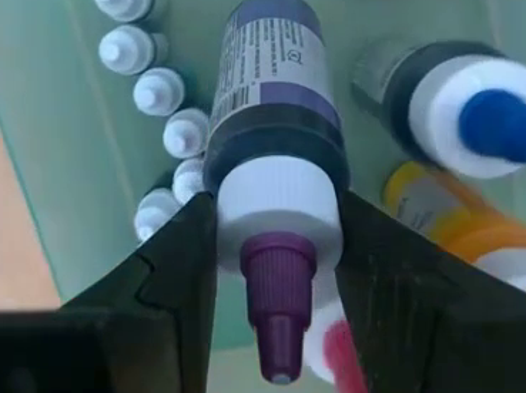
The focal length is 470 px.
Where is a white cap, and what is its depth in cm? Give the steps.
Location: (160, 91)
Edges: (158, 67), (158, 116)
Apparent size = 116 - 67 = 49 px
True size ~ 1.7 cm
Depth = focal length * true size / apparent size = 470 * 1.7 / 49 = 16.3 cm
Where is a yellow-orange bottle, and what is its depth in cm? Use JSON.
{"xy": [435, 205], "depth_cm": 15.4}
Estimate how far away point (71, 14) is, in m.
0.201
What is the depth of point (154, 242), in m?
0.077
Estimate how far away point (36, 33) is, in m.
0.205
